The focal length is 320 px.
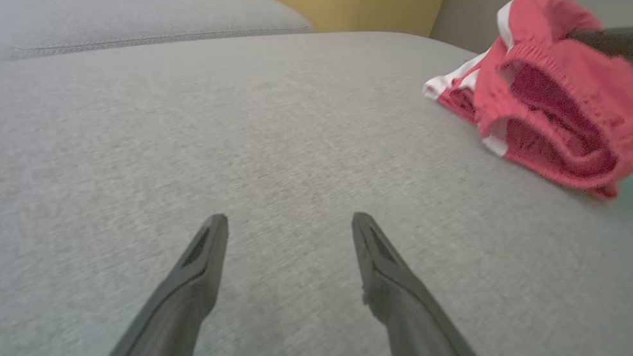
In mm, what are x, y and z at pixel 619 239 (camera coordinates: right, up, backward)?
(186, -38, -199)

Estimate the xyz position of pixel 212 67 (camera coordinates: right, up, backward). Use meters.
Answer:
(-0.087, 0.093, -0.263)

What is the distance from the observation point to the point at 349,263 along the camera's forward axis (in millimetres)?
133

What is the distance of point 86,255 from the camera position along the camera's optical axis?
106 millimetres

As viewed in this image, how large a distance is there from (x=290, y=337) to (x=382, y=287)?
0.148 feet

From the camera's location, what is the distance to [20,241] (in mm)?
104

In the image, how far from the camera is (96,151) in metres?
0.15

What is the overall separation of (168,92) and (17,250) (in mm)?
141

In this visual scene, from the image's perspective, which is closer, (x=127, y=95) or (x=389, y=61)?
(x=127, y=95)

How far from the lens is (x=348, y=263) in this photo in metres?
0.13

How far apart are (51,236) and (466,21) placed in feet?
3.04

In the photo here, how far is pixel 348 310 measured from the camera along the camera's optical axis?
117mm

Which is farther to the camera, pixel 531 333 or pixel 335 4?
pixel 335 4

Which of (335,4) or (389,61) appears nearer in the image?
(389,61)

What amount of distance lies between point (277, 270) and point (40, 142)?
0.460 ft

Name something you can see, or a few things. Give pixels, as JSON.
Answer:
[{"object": "garment", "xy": [552, 126]}]

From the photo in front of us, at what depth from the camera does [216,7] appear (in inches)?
22.43

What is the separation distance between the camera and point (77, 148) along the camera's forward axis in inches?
5.87
